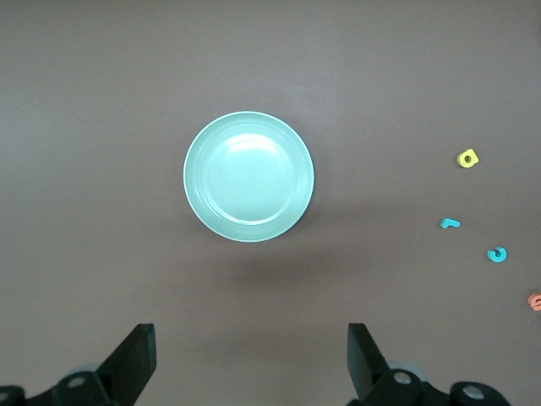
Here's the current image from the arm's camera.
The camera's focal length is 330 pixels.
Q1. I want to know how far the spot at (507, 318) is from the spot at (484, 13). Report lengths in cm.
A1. I get 47.5cm.

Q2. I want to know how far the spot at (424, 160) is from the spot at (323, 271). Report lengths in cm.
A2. I get 23.7cm.

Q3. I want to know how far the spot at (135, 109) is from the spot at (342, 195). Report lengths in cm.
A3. I get 35.2cm.

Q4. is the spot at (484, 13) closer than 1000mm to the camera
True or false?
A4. true

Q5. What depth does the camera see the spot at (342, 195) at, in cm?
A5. It's 51.7cm away.

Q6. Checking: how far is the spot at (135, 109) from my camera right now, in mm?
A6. 511mm from the camera.

